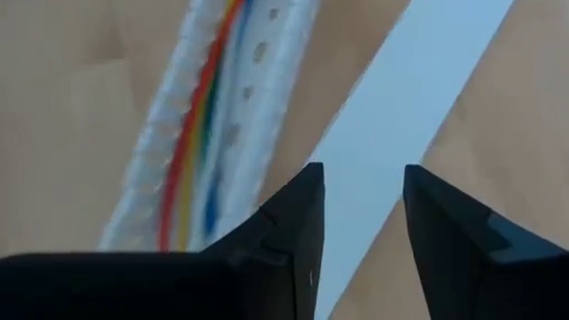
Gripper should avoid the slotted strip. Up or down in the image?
Down.
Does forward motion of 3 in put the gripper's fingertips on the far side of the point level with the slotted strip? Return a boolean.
False
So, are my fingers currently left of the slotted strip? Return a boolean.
False
